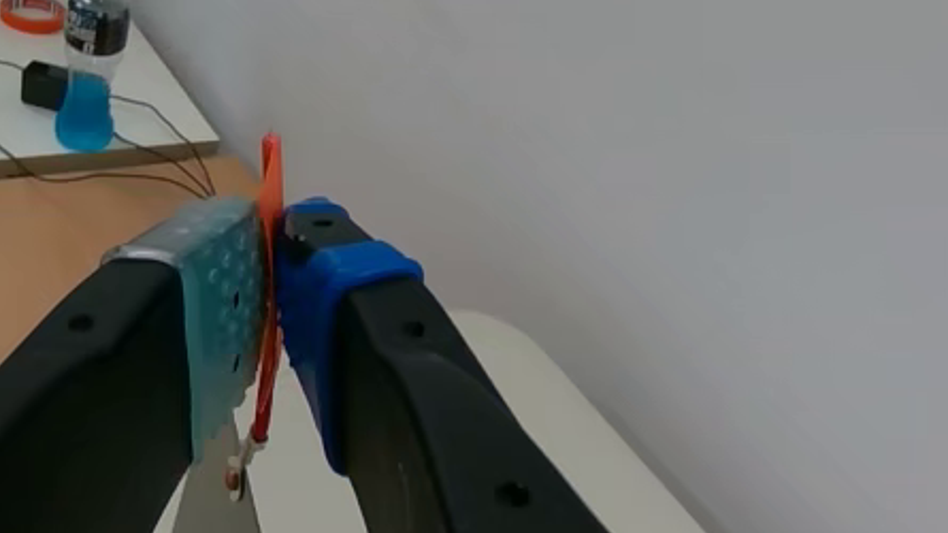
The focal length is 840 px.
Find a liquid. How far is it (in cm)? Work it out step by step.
Position in the image: (88, 116)
Edge pixels: (84, 73), (84, 150)
Apparent span = 150 - 73 = 77 px
Real span ~ 9.4 cm
Depth = focal length * real span / apparent span = 840 * 9.4 / 77 = 102.5 cm
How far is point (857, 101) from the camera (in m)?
0.503
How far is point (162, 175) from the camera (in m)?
1.045
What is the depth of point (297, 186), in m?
1.023
